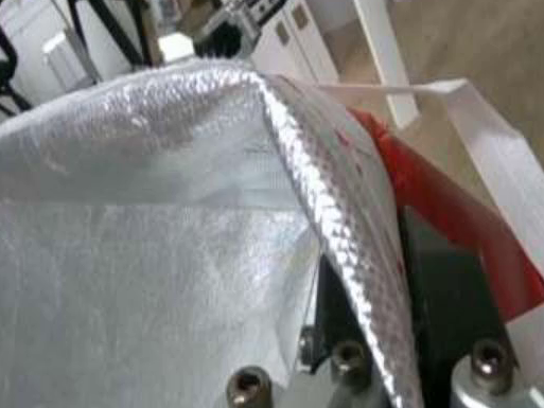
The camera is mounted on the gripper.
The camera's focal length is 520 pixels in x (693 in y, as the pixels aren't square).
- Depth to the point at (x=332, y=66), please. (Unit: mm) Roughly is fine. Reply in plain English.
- Close to 1378 mm.
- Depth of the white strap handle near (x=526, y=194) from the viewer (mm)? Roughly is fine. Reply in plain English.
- It's 166 mm away.
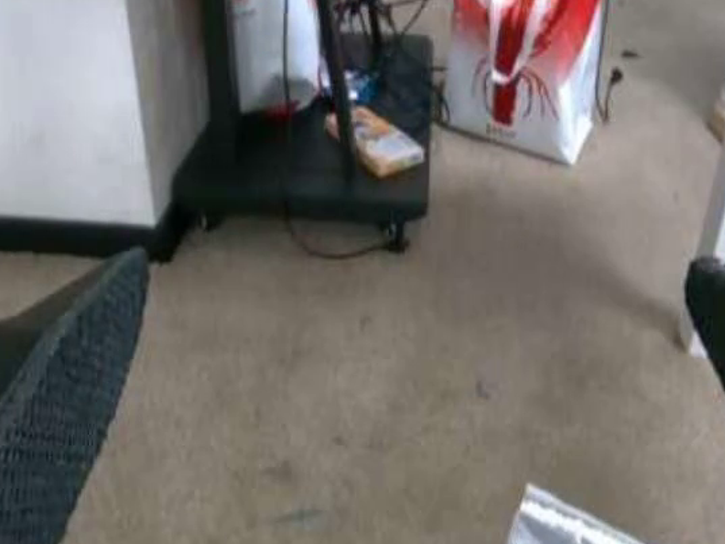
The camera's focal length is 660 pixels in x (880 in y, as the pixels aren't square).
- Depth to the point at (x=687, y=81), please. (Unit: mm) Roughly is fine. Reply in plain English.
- Close to 1645 mm.
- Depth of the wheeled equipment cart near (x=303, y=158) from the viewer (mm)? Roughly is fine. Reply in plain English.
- It's 1129 mm away.
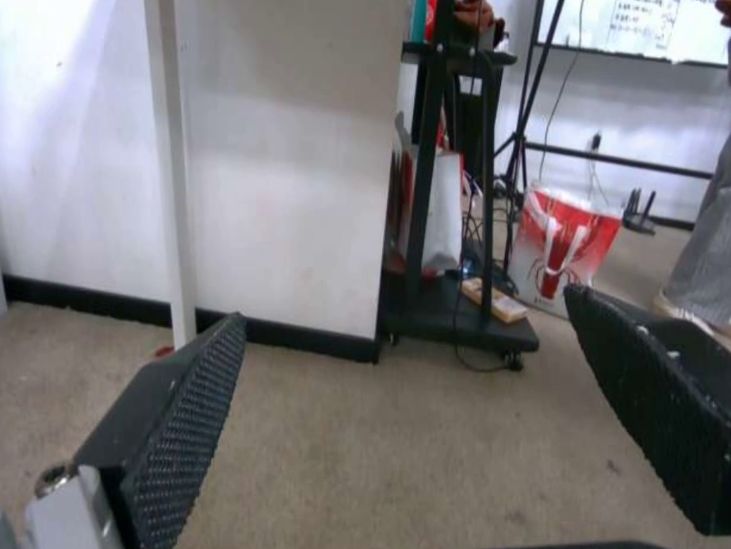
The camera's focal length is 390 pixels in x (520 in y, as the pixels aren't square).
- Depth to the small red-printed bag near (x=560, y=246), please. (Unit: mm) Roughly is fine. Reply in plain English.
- Close to 1239 mm.
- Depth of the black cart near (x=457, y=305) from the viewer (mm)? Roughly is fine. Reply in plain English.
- It's 1070 mm away.
